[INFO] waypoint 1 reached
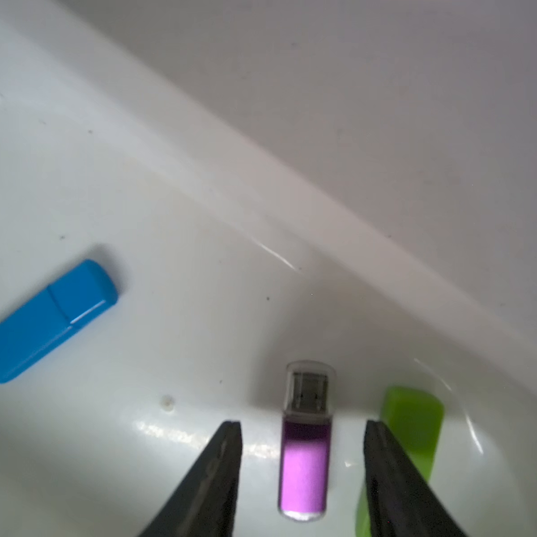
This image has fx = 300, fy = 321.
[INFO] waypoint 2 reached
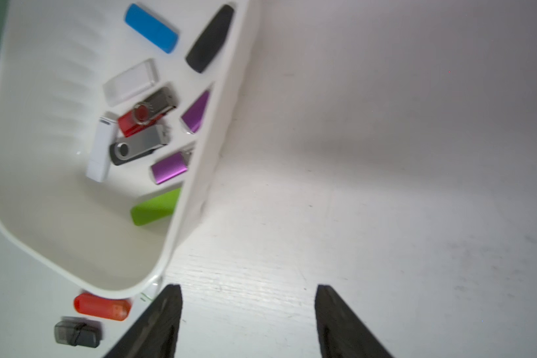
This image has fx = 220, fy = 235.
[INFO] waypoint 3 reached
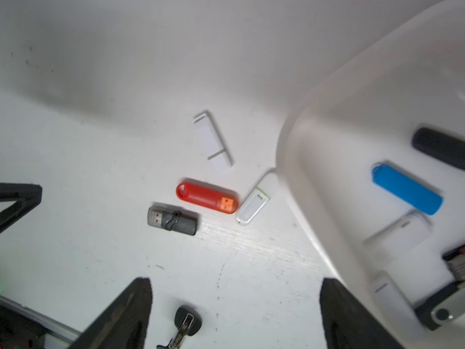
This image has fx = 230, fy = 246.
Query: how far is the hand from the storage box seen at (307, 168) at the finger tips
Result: Close to 140 millimetres.
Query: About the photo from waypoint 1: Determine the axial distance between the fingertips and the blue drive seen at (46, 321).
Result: Around 21 millimetres to go.
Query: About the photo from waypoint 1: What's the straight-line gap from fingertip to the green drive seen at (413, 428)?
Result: The gap is 40 millimetres.
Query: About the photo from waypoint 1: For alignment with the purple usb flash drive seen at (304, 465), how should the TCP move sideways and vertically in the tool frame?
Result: 3 millimetres to the right and 14 millimetres down should do it.
